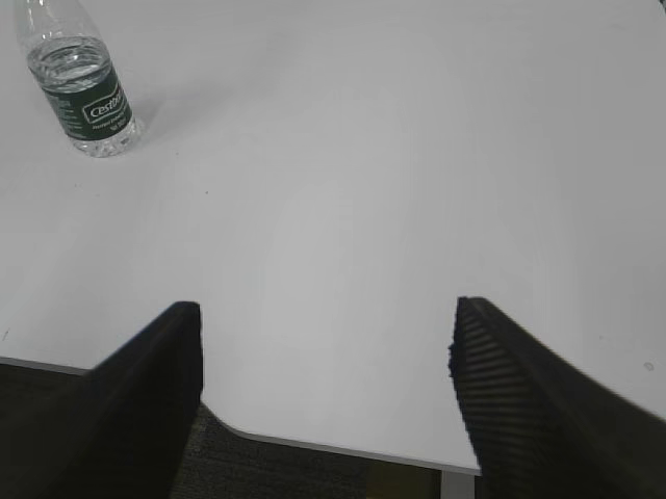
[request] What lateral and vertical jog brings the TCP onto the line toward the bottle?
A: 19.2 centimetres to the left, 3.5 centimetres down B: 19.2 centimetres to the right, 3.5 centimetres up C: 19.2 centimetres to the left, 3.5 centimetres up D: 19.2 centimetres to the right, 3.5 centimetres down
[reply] C
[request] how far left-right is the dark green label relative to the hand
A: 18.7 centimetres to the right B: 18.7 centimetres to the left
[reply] B
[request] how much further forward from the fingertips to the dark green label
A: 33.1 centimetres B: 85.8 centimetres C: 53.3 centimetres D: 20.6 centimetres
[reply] A
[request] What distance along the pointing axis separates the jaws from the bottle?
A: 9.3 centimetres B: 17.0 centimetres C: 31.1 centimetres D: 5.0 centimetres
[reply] C
